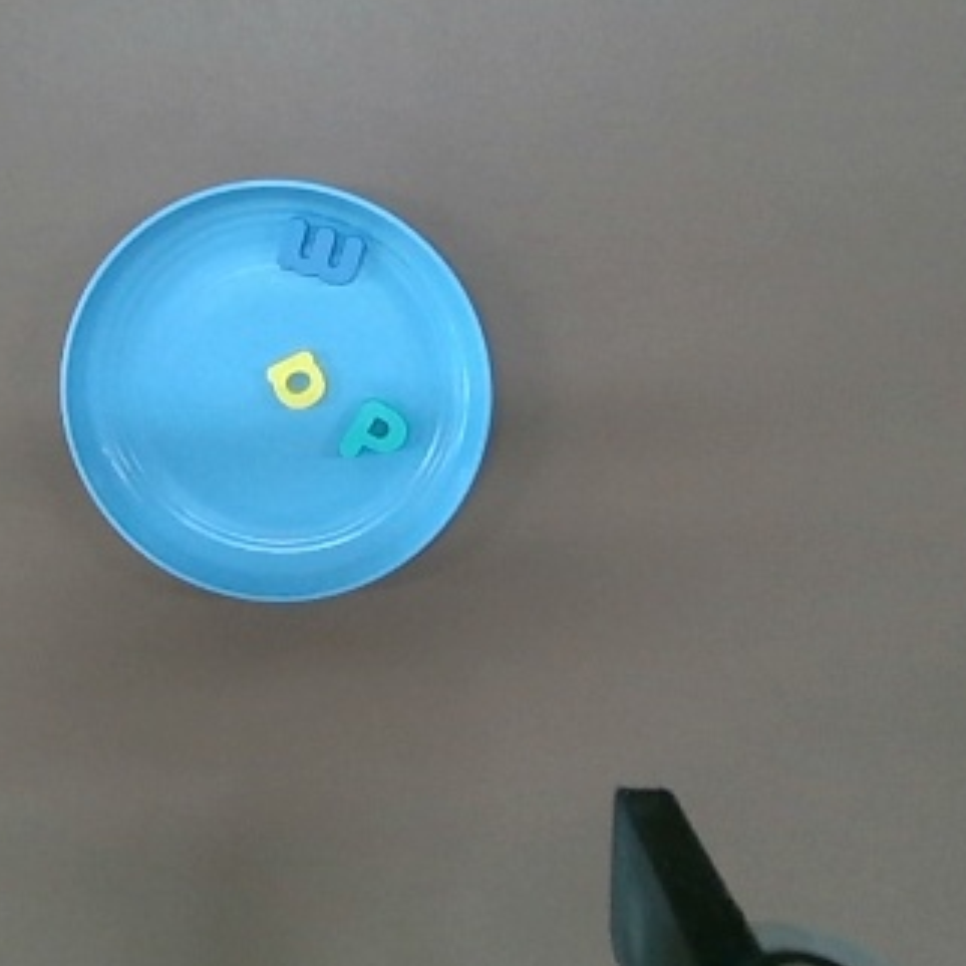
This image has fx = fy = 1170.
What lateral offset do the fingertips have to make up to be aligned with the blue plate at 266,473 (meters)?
left 0.029
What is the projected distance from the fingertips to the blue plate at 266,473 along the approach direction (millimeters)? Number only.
399
